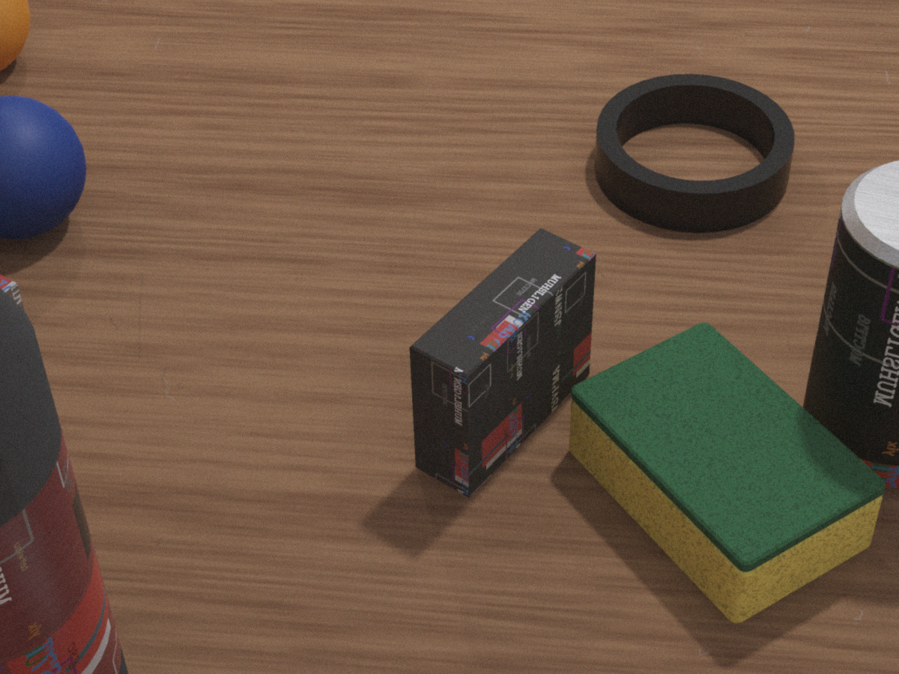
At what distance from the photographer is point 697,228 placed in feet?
2.53

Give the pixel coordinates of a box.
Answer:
(502, 360)

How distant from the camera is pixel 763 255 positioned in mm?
760

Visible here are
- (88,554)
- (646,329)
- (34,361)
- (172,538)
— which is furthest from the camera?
(646,329)

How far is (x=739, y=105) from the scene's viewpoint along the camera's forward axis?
32.01 inches

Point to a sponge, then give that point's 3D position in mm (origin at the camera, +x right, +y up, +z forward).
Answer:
[724, 469], at (104, -50, 616)

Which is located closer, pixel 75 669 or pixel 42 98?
pixel 75 669

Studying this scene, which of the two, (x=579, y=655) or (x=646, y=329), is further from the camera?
(x=646, y=329)

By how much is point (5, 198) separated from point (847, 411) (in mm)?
379

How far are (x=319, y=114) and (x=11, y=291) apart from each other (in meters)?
0.20

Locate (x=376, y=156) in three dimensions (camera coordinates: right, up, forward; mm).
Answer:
(-37, 90, 818)

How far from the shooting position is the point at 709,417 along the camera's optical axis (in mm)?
636

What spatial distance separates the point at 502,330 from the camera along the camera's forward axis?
62.6 centimetres

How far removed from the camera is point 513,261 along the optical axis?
654 mm

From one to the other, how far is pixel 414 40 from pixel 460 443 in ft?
1.07

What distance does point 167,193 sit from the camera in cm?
80.1

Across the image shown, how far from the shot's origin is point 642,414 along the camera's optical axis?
63.8cm

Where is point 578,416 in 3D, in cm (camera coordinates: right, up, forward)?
(5.2, -3.2, 65.2)

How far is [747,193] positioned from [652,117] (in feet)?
0.28
